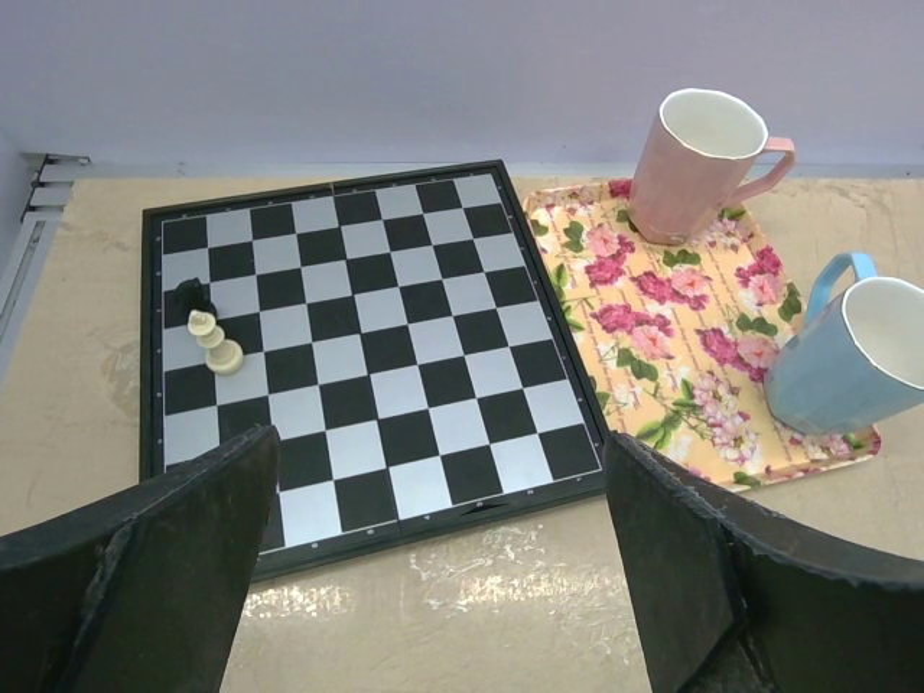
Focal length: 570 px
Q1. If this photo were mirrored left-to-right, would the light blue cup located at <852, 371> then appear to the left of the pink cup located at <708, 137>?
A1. yes

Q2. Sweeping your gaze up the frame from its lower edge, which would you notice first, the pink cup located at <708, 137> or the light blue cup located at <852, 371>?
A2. the light blue cup

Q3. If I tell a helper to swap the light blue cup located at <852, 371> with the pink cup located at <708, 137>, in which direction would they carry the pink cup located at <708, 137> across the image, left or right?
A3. right

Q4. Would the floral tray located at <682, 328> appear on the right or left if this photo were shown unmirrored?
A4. right

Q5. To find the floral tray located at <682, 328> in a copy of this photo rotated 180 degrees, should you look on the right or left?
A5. left

